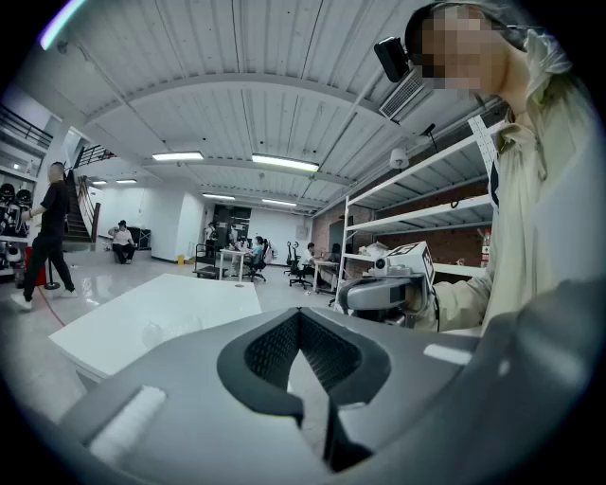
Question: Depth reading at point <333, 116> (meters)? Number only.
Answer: 1.61

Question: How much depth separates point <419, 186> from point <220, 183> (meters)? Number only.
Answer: 3.06

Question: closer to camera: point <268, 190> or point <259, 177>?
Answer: point <259, 177>

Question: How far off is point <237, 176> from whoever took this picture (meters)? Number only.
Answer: 3.85

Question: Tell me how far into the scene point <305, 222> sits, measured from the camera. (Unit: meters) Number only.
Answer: 5.70

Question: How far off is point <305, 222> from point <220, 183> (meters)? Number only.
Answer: 3.48

